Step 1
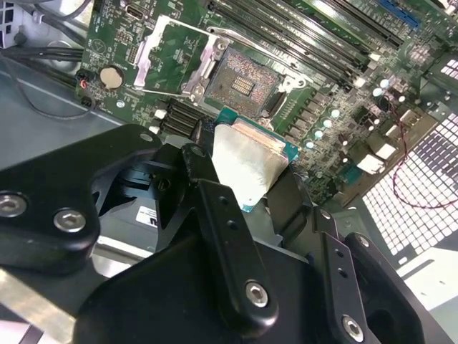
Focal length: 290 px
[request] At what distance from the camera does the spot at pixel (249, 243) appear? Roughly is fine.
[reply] Roughly 0.07 m from the viewpoint.
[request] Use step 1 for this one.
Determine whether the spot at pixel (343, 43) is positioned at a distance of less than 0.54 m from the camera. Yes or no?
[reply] Yes.
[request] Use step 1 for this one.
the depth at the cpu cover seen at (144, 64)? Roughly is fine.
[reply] Around 0.22 m.
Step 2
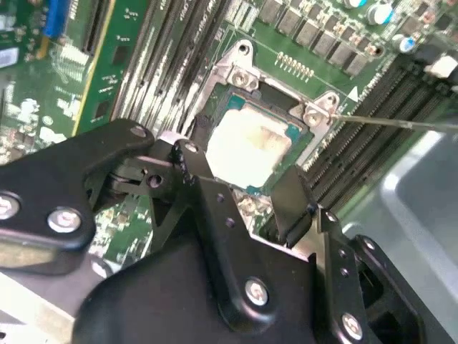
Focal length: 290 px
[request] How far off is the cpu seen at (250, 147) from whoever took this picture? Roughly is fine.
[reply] 0.16 m.
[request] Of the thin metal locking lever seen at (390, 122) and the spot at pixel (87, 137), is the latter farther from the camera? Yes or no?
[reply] No.
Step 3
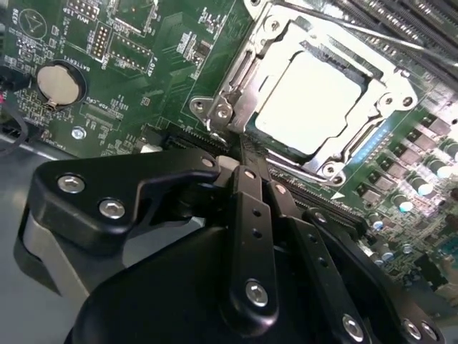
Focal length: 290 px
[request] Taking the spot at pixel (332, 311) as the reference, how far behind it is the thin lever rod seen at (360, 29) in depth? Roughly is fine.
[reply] Looks like 0.06 m.
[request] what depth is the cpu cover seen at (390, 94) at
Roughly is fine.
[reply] The cpu cover seen at (390, 94) sits about 0.14 m away.
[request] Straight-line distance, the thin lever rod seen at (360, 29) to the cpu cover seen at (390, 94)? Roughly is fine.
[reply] About 0.03 m.
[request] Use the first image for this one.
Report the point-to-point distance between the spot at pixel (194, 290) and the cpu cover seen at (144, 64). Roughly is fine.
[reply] It comes to 0.19 m.
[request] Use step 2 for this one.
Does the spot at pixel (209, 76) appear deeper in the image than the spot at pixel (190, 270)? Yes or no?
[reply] Yes.
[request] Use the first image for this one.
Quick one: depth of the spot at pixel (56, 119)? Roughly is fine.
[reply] It's about 0.25 m away.
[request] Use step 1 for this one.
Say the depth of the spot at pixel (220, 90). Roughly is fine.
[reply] Approximately 0.27 m.
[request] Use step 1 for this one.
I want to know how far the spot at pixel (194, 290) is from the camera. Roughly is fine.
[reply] Maybe 0.06 m.
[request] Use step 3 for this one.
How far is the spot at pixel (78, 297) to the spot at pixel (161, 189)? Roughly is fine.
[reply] Roughly 0.04 m.
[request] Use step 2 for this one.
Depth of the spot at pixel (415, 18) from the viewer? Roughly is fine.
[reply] Estimated at 0.14 m.
